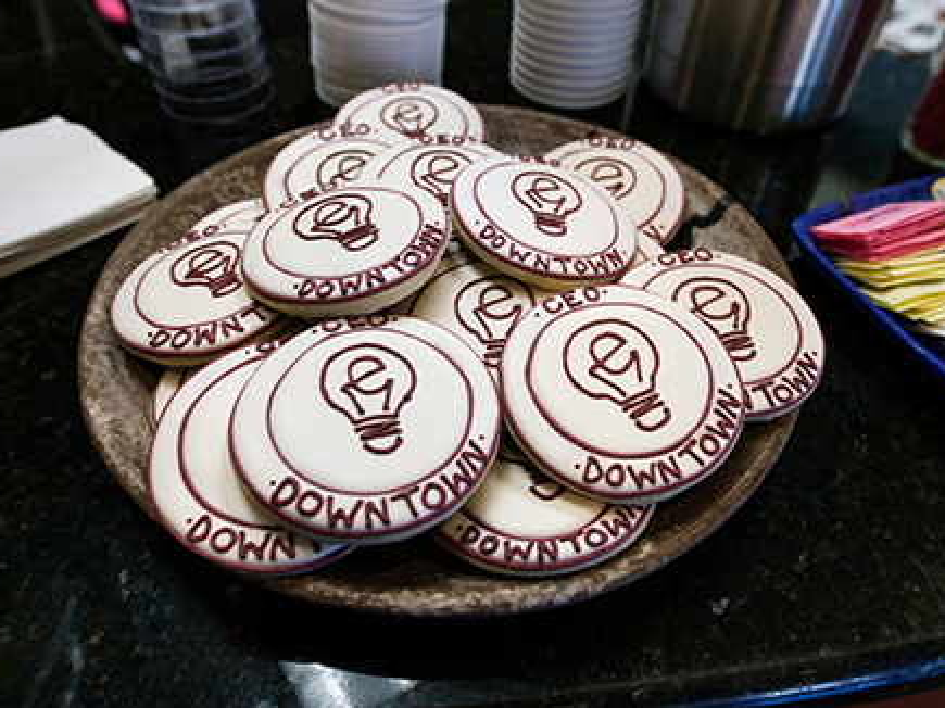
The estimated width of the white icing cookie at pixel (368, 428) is 0.084 metres.
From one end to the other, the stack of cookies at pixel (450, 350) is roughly 0.233 metres.
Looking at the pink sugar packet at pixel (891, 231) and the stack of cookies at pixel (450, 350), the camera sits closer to the stack of cookies.
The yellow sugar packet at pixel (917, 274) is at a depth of 0.415 metres.
